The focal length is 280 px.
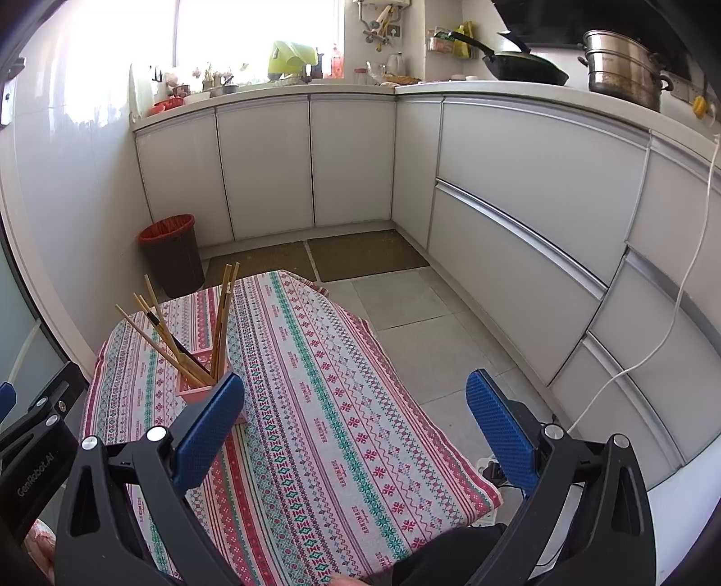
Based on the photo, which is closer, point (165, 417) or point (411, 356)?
point (165, 417)

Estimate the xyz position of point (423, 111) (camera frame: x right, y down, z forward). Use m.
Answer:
(0.264, -0.727, 0.881)

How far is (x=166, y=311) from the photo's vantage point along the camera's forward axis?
552 mm

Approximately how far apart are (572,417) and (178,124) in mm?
1696

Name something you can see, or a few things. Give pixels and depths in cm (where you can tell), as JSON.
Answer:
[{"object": "holder", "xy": [196, 391], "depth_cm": 29.4}, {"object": "wok", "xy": [527, 63]}, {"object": "white cable", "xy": [671, 327]}, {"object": "tablecloth", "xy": [316, 406], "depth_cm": 39.7}]

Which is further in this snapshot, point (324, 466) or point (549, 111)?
point (549, 111)

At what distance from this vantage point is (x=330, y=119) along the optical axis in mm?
1036

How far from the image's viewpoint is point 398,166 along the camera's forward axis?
1223mm

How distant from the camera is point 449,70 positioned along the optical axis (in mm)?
1149

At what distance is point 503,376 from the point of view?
73.3 centimetres

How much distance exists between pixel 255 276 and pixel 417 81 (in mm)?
1329

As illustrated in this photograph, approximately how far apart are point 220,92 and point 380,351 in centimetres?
150.3

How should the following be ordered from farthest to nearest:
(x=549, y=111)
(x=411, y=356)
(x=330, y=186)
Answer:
(x=330, y=186), (x=411, y=356), (x=549, y=111)

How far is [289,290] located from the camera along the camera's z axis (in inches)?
24.52

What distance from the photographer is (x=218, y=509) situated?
0.825 ft

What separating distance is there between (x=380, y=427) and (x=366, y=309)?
2.094ft

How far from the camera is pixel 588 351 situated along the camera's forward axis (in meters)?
0.450

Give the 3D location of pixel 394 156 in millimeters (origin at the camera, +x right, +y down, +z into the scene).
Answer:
(185, -687, 1221)
